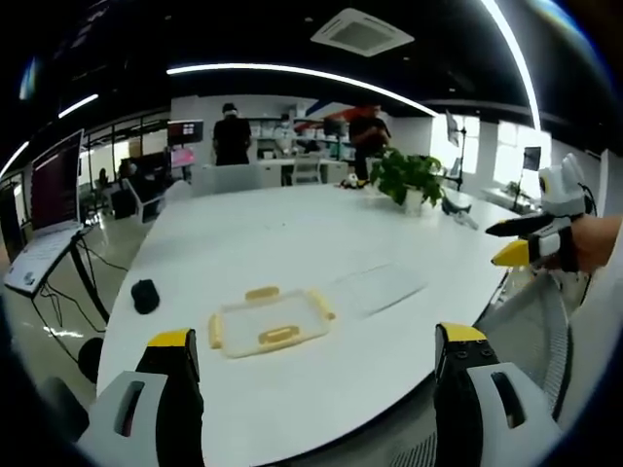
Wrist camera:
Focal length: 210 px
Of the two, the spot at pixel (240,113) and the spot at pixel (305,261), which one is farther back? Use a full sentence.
Of the spot at pixel (240,113) and the spot at pixel (305,261), the one sitting further away is the spot at pixel (240,113).
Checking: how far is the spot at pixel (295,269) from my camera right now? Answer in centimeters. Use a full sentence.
Measured from the camera, the spot at pixel (295,269) is 46.1 cm away.
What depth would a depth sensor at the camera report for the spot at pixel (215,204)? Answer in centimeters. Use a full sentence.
The spot at pixel (215,204) sits 90.1 cm from the camera.
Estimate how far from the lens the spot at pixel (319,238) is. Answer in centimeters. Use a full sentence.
The estimated depth of the spot at pixel (319,238) from the camera is 60.7 cm.
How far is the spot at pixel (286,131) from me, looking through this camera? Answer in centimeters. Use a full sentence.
Relative to the camera, the spot at pixel (286,131) sits at a depth of 392.4 cm.
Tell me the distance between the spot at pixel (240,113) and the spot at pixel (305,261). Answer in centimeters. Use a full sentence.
distance from the spot at pixel (240,113) to the spot at pixel (305,261) is roughly 498.1 cm
